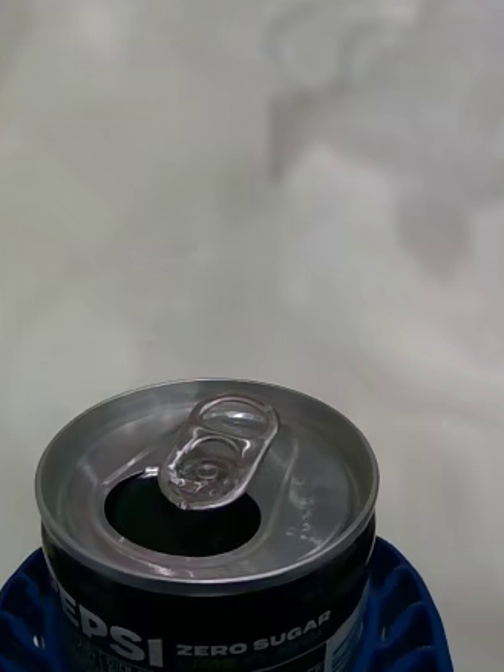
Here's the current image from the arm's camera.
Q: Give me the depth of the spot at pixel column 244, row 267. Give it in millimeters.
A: 380 mm.
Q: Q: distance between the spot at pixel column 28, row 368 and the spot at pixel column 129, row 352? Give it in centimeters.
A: 5.7 cm.
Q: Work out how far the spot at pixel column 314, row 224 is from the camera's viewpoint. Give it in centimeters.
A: 40.2 cm.
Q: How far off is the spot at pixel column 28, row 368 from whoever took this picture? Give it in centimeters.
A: 32.9 cm.
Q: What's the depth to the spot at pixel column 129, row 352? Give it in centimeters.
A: 34.5 cm.
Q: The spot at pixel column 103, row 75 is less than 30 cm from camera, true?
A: Nope.
